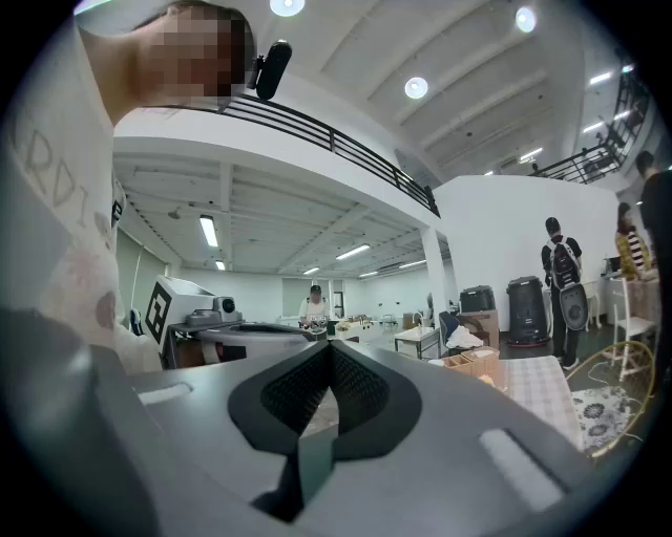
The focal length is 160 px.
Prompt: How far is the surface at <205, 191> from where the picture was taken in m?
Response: 1.73 metres

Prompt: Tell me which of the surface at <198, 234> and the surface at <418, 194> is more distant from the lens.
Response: the surface at <418, 194>

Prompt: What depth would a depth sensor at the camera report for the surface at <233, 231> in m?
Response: 2.95 metres

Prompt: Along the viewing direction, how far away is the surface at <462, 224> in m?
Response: 2.95 metres

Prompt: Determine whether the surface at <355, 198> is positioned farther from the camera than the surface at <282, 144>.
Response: yes

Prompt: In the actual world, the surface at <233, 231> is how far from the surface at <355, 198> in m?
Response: 2.57 metres

